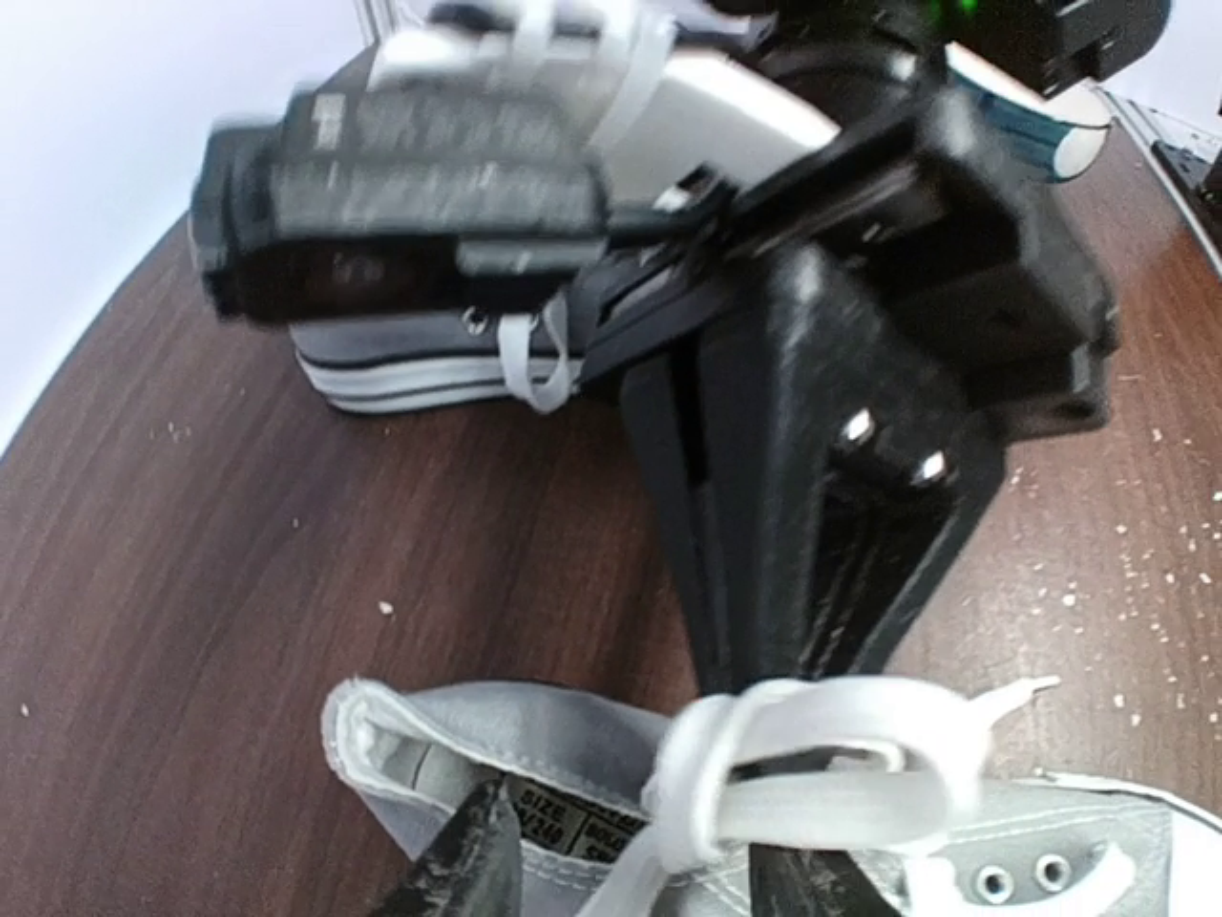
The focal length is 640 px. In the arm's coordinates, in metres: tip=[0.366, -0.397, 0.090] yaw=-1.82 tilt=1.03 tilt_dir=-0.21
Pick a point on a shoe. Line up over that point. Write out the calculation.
Shoe: pixel (1007, 851)
Going straight down, the gripper lands at: (643, 821)
Error right in the image ≈ 0.082 m
Error up in the image ≈ -0.015 m
Image right, in the arm's axes = (cos(yaw), sin(yaw)) = (cos(-1.82), sin(-1.82)) = (-0.247, -0.969)
Image up, in the arm's axes = (-sin(yaw), cos(yaw)) = (0.969, -0.247)
Move = error right × image right + error up × image up = 0.082 × (-0.247, -0.969) + (-0.015) × (0.969, -0.247) = (-0.035, -0.076) m
Goal = tip + move = (0.366, -0.397) + (-0.035, -0.076) = (0.331, -0.473) m
Length of the move = √((-0.035)² + (-0.076)²) = 0.084 m
Lined up before the move (within 0.02 m)? 0.084 ≥ 0.02, so no
